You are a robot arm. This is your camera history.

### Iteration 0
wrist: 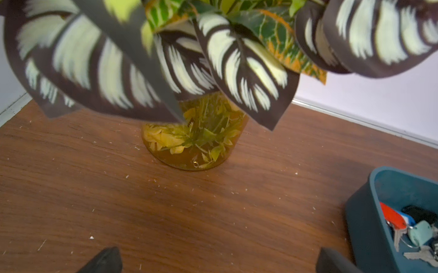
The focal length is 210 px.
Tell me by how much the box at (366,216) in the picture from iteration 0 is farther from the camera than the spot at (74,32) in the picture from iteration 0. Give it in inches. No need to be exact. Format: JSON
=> {"answer_in": 7}
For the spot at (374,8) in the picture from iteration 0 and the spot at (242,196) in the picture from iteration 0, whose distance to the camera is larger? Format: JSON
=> {"answer": "spot at (242,196) in the picture from iteration 0"}

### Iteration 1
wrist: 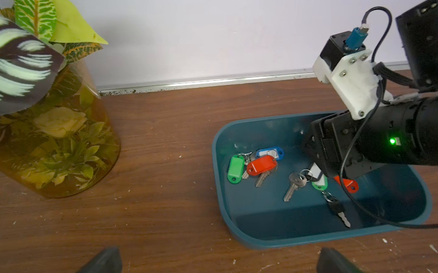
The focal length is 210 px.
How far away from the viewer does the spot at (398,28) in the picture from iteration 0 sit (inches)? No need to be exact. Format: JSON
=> {"answer_in": 4}
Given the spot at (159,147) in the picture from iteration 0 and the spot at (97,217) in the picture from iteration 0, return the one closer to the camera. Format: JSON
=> {"answer": "spot at (97,217) in the picture from iteration 0"}

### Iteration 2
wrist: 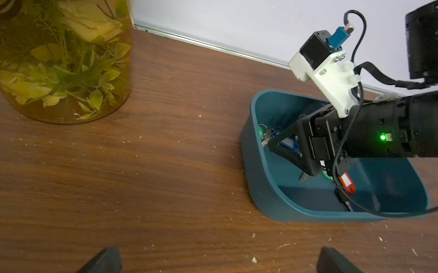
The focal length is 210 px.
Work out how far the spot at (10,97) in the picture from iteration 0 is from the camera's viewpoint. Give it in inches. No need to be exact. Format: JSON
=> {"answer_in": 12}
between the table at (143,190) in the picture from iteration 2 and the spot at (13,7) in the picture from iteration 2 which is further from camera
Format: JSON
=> {"answer": "table at (143,190) in the picture from iteration 2"}
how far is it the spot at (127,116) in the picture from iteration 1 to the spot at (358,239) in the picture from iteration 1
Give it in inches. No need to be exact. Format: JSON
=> {"answer_in": 17}
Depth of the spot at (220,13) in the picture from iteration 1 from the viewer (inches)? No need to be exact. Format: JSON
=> {"answer_in": 15}
